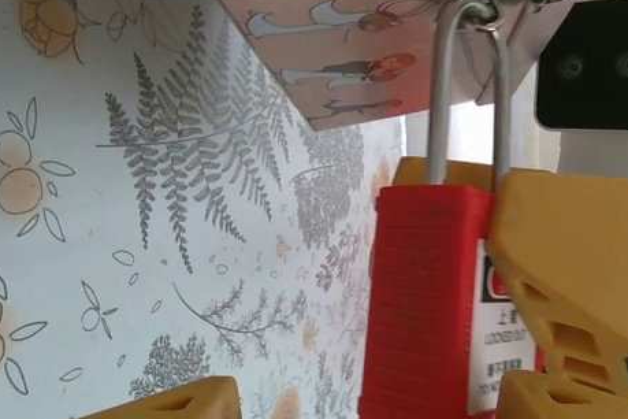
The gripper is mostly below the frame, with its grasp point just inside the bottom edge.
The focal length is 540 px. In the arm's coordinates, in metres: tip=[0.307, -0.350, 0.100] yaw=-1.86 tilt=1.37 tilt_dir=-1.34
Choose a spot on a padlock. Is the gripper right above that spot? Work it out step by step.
Padlock: pixel (428, 404)
Going straight down, the gripper lands at: (368, 400)
Gap right in the picture ≈ -0.002 m
Gap up in the picture ≈ 0.000 m
Picture right, in the arm's axes = (cos(yaw), sin(yaw)) = (cos(-1.86), sin(-1.86)) = (-0.285, -0.958)
Picture up, in the arm's axes = (-sin(yaw), cos(yaw)) = (0.958, -0.285)
Move = gap right · picture right + gap up · picture up = -0.002 · (-0.285, -0.958) + 0.000 · (0.958, -0.285) = (0.001, 0.002) m
Target = tip + move = (0.307, -0.350) + (0.001, 0.002) = (0.308, -0.348) m
Length of the move = √(0.001² + 0.002²) = 0.002 m
Lined up (within 0.02 m)? 0.002 < 0.02, so yes
